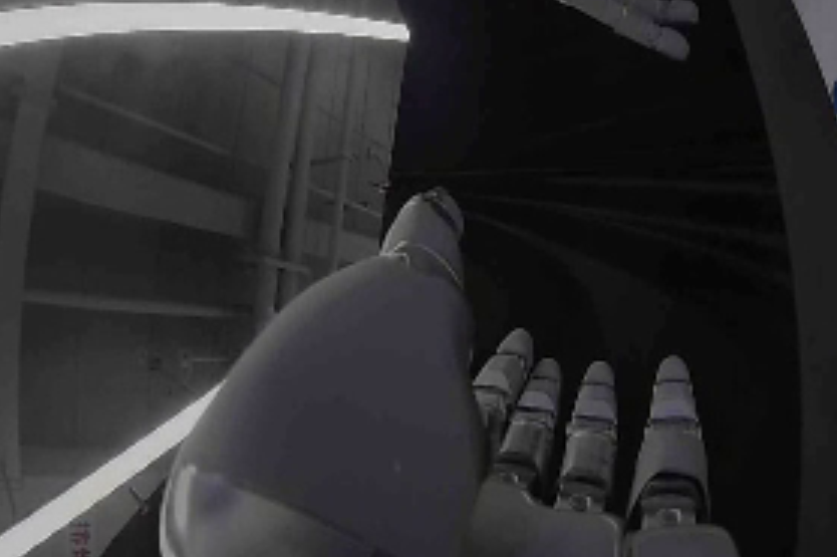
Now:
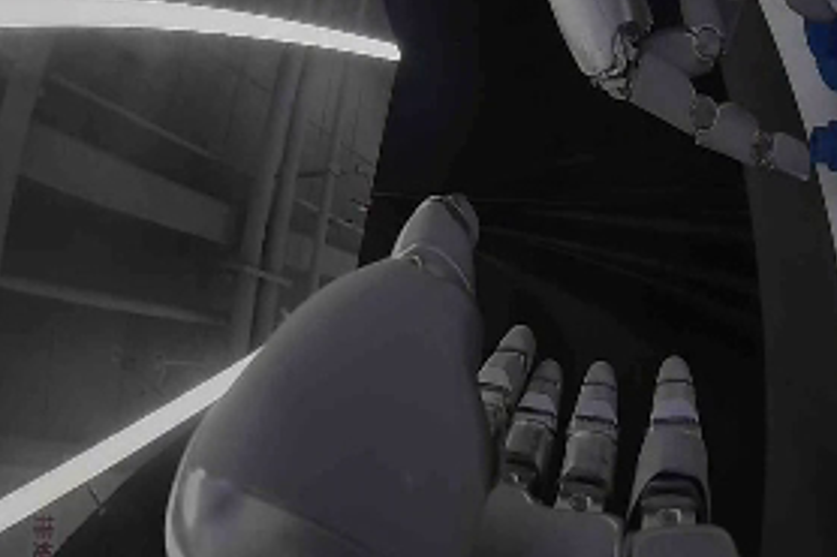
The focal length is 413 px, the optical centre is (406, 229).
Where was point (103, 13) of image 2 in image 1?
[111, 19]
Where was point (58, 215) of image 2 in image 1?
[76, 225]
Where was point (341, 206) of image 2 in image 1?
[356, 190]
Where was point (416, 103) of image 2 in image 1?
[429, 83]
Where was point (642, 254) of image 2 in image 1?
[663, 214]
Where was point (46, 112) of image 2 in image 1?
[58, 125]
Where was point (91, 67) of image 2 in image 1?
[100, 75]
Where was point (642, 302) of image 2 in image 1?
[666, 262]
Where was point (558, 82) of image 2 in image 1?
[569, 51]
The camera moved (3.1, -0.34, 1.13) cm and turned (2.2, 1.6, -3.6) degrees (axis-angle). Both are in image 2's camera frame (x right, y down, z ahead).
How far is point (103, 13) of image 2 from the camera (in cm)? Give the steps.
In image 1: (111, 19)
Lens distortion: too large to triangulate
Depth by eye ≈ 112.1 cm
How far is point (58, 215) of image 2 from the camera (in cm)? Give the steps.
In image 1: (76, 225)
Lens distortion: too large to triangulate
Depth by eye ≈ 162.8 cm
